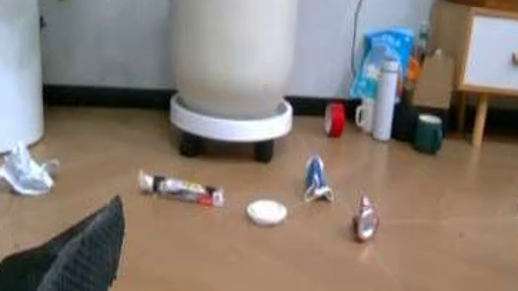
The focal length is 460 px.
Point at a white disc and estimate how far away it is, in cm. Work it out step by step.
Pixel: (266, 213)
Edges: (247, 212), (286, 212)
Size in the image = 286 - 247 = 39 px
True size ≈ 8.9 cm
Distance = focal length × true size / size in the image = 460 × 8.9 / 39 = 105.0 cm
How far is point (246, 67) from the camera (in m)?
1.26
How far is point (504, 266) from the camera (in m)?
0.98
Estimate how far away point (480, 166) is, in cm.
152.4
